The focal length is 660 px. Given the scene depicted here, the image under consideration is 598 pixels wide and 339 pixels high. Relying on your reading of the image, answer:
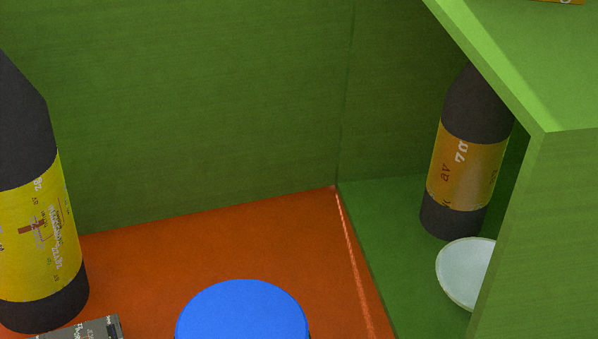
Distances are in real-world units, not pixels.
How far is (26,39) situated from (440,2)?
29.5 cm

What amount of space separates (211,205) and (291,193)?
82 millimetres

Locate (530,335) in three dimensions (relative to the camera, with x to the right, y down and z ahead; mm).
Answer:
(142, 102, 406)

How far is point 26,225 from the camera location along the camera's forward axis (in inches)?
18.19

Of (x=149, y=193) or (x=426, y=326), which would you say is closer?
(x=426, y=326)

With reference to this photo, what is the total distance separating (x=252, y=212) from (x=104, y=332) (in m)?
0.20

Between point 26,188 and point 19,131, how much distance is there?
0.04 m

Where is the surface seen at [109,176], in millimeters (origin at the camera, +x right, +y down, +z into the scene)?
(-166, 6, 582)

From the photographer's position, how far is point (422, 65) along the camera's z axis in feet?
1.99

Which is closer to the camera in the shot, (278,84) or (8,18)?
(8,18)

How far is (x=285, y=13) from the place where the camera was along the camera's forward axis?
21.29 inches

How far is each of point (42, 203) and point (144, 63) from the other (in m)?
0.14

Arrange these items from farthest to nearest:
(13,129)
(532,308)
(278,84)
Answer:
(278,84) > (13,129) > (532,308)

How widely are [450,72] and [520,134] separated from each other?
12.5 cm

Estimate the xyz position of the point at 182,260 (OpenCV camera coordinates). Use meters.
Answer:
(-0.105, 0.082, 0.598)

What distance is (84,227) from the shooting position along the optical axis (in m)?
0.61

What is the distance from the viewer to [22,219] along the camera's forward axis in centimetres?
45.8

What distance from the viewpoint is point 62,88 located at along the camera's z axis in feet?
1.69

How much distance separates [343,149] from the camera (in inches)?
25.60

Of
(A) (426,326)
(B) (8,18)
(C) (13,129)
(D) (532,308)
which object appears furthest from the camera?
(A) (426,326)

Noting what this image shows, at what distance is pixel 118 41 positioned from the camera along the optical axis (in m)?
0.51

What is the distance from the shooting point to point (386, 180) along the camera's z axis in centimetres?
68.5

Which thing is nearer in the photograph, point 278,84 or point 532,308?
point 532,308
